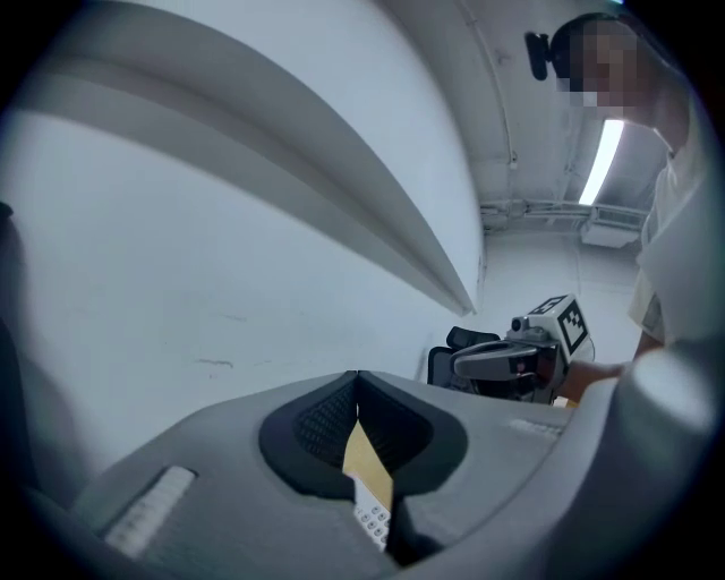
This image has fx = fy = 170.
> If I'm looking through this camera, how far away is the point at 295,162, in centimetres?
Approx. 35.6 cm.
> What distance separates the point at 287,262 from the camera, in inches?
Approx. 15.0 in.
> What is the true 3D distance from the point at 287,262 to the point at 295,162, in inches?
Approx. 10.0 in.
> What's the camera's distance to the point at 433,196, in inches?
Approx. 23.0 in.
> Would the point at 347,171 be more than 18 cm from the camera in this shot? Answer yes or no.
Yes.
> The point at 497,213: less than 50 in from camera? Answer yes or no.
No.
